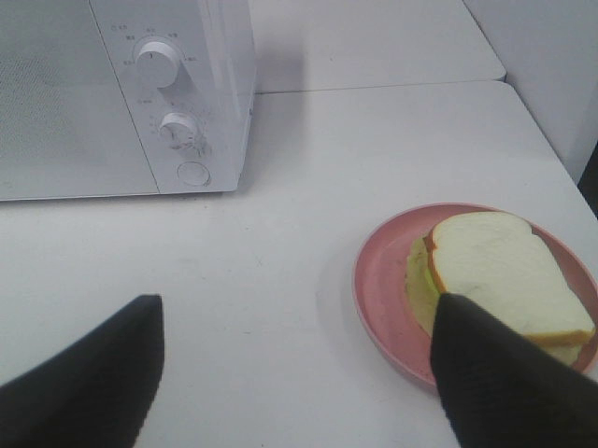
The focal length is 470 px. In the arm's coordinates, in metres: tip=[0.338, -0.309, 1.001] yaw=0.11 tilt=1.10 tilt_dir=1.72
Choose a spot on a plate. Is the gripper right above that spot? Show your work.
Plate: pixel (383, 280)
Going straight down, the gripper lands: below the picture
Error right in the picture ≈ 0.068 m
Error up in the picture ≈ 0.191 m
Picture right, in the arm's axes = (cos(yaw), sin(yaw)) = (cos(0.11), sin(0.11)) = (0.994, 0.110)
Picture up, in the arm's axes = (-sin(yaw), cos(yaw)) = (-0.110, 0.994)
Move = error right × picture right + error up × picture up = 0.068 × (0.994, 0.110) + 0.191 × (-0.110, 0.994) = (0.047, 0.197) m
Target = tip + move = (0.338, -0.309) + (0.047, 0.197) = (0.385, -0.112) m
Distance to move = √(0.047² + 0.197²) = 0.203 m
Lined up (within 0.02 m)? 0.203 ≥ 0.02, so no
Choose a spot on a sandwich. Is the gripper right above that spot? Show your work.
Sandwich: pixel (494, 271)
Going straight down, the gripper lands: below the picture
Error right in the picture ≈ 0.154 m
Error up in the picture ≈ 0.166 m
Picture right, in the arm's axes = (cos(yaw), sin(yaw)) = (cos(0.11), sin(0.11)) = (0.994, 0.110)
Picture up, in the arm's axes = (-sin(yaw), cos(yaw)) = (-0.110, 0.994)
Move = error right × picture right + error up × picture up = 0.154 × (0.994, 0.110) + 0.166 × (-0.110, 0.994) = (0.135, 0.182) m
Target = tip + move = (0.338, -0.309) + (0.135, 0.182) = (0.473, -0.127) m
Distance to move = √(0.135² + 0.182²) = 0.227 m
Lined up (within 0.02 m)? 0.227 ≥ 0.02, so no
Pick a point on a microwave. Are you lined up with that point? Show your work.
Microwave: pixel (122, 103)
Going straight down, the gripper lands: below the picture
Error right in the picture ≈ -0.180 m
Error up in the picture ≈ 0.334 m
Picture right, in the arm's axes = (cos(yaw), sin(yaw)) = (cos(0.11), sin(0.11)) = (0.994, 0.110)
Picture up, in the arm's axes = (-sin(yaw), cos(yaw)) = (-0.110, 0.994)
Move = error right × picture right + error up × picture up = -0.180 × (0.994, 0.110) + 0.334 × (-0.110, 0.994) = (-0.216, 0.312) m
Target = tip + move = (0.338, -0.309) + (-0.216, 0.312) = (0.122, 0.003) m
Distance to move = √((-0.216)² + 0.312²) = 0.379 m
Lined up (within 0.02 m)? 0.379 ≥ 0.02, so no
